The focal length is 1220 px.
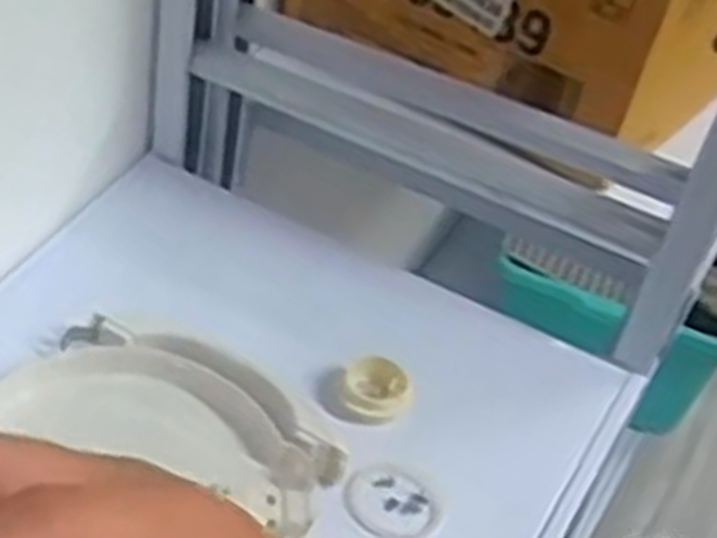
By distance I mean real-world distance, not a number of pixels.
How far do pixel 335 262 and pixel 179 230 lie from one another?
128 millimetres

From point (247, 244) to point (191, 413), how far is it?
0.24 metres

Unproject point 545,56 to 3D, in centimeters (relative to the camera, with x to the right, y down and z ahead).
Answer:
(14.3, -17.1, 103.4)

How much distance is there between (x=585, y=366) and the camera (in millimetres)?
964

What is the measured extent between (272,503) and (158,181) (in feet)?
1.11

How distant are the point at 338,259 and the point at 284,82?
14.9 centimetres

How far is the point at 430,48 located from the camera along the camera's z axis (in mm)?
1055

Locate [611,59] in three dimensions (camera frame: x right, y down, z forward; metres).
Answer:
(0.188, -0.163, 1.012)

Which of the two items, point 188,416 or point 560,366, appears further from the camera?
point 560,366

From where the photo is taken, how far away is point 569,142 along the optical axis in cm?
91.9

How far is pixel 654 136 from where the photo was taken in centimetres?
116.7

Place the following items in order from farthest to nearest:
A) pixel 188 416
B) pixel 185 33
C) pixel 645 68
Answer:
pixel 645 68, pixel 185 33, pixel 188 416

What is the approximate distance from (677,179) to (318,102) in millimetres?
253

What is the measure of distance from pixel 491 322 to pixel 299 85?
0.23 m

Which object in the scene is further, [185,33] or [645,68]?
[645,68]

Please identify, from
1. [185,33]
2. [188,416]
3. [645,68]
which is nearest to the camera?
[188,416]

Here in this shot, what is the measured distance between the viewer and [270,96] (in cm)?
94.4

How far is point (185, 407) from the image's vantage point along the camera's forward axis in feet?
2.59

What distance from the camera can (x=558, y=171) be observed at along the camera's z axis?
3.056 ft

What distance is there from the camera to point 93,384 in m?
0.79

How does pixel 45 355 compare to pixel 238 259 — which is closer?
pixel 45 355

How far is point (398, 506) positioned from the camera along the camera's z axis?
2.564 feet

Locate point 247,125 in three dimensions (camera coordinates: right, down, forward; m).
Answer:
(-0.100, -0.129, 1.105)
